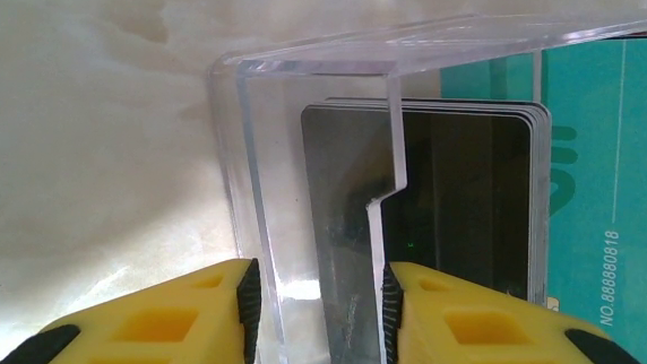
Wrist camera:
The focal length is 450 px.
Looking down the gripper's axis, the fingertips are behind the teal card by 2.0 cm.
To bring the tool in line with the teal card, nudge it right.
